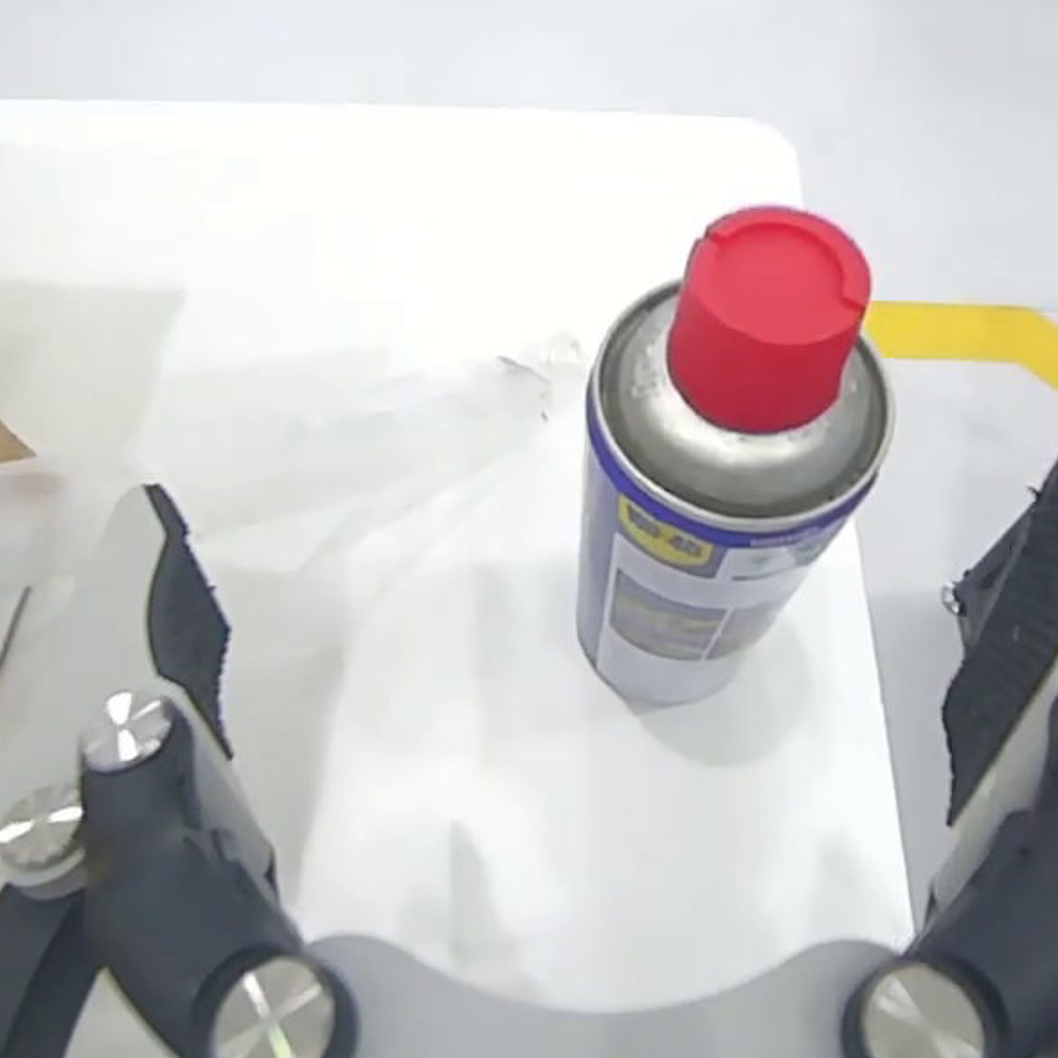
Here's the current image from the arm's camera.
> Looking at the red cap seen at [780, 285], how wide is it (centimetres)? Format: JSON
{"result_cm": 3.1}
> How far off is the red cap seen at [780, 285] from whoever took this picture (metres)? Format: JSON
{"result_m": 0.148}
